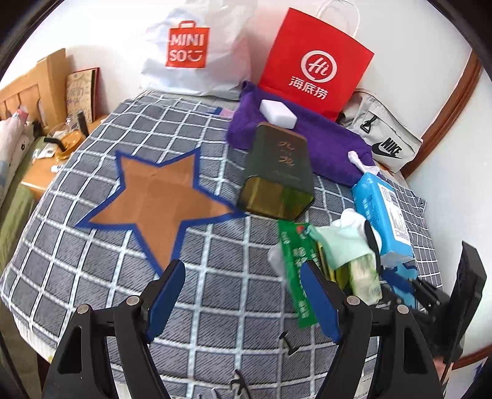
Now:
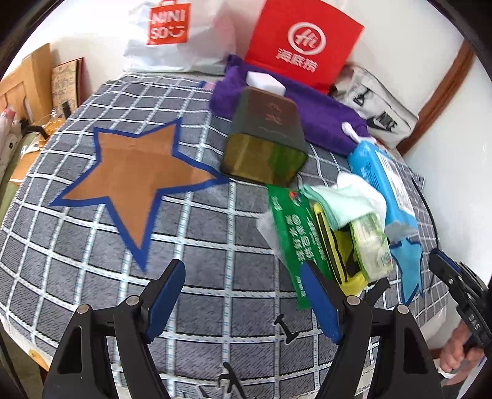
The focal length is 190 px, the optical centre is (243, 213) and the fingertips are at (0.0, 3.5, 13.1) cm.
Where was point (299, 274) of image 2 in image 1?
[301, 299]
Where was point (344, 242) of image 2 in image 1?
[343, 274]
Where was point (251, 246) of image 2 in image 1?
[262, 274]
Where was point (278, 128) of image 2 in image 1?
[288, 169]
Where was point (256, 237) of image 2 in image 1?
[267, 266]
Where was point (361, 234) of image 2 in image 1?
[356, 272]
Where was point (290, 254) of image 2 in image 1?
[294, 282]
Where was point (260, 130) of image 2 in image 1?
[272, 174]
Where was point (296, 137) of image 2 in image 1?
[304, 177]
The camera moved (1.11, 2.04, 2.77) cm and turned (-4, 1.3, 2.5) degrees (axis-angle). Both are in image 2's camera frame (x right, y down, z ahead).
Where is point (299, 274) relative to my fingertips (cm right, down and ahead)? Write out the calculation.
In image 1: (301, 299)
Lens distortion: too large to triangulate
Depth by eye ≈ 15.8 cm
Right of the camera ≈ 5.0 cm
Down from the camera ≈ 5.5 cm
Offset = (right, down, depth) - fingertips = (5.0, 5.5, 15.8) - (0.0, 3.5, 13.1) = (5.0, 2.0, 2.7) cm
Would the fingertips close on that exact spot? no
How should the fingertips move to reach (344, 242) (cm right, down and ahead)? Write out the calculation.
In image 1: (343, 274)
Lens distortion: too large to triangulate
Depth by eye ≈ 16.5 cm
Right of the camera ≈ 10.0 cm
Down from the camera ≈ 2.9 cm
Offset = (right, down, depth) - fingertips = (10.0, 2.9, 16.5) - (0.0, 3.5, 13.1) = (10.0, -0.6, 3.4) cm
Would the fingertips close on that exact spot? no
